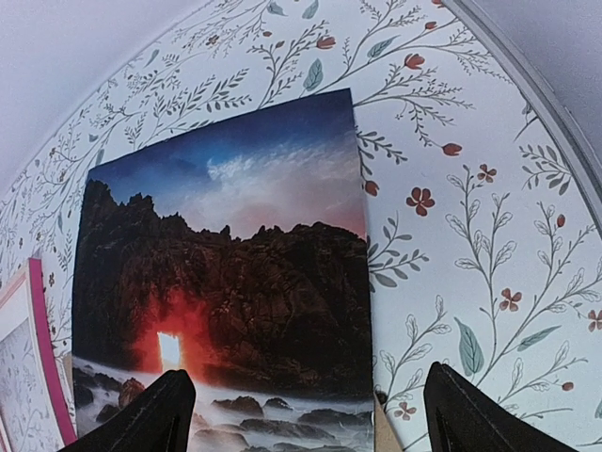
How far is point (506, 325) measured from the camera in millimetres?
149

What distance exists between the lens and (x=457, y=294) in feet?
0.534

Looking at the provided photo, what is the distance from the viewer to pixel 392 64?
0.207m

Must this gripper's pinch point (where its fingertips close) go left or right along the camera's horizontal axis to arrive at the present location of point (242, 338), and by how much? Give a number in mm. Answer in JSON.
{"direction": "left", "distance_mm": 41}

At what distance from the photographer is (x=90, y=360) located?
9.59 inches

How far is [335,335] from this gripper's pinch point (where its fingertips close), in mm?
87

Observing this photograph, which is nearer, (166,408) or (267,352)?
(166,408)

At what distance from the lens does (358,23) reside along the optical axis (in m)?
0.226

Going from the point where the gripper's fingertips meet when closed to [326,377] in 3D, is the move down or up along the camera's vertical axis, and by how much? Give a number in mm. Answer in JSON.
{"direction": "down", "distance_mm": 37}

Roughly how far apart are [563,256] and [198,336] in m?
0.242

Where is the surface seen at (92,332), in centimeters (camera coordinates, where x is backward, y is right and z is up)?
(-24.9, -20.1, -10.4)

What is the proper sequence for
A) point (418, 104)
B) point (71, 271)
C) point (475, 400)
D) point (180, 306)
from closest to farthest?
1. point (475, 400)
2. point (418, 104)
3. point (180, 306)
4. point (71, 271)

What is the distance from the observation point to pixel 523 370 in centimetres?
13.9

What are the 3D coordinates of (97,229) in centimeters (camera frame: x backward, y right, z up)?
(-27.7, -20.6, -0.5)

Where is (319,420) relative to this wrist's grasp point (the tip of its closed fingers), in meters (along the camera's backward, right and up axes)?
(-0.075, 0.009, -0.066)

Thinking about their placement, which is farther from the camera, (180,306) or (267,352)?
(180,306)

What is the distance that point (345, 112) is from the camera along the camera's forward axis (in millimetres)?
210

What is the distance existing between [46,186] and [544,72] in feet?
1.844

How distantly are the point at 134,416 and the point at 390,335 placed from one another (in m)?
0.143

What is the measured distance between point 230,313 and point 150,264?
8.6cm

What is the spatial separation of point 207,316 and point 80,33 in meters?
0.375

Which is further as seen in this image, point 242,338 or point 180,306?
point 180,306

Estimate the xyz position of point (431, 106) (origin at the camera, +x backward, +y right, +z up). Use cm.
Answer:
(-19.1, 8.5, 7.7)

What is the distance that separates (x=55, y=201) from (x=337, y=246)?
37.1cm

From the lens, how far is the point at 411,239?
0.179 m

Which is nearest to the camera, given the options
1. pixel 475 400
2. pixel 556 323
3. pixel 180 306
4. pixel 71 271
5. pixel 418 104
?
pixel 475 400

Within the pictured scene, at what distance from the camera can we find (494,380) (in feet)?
0.471
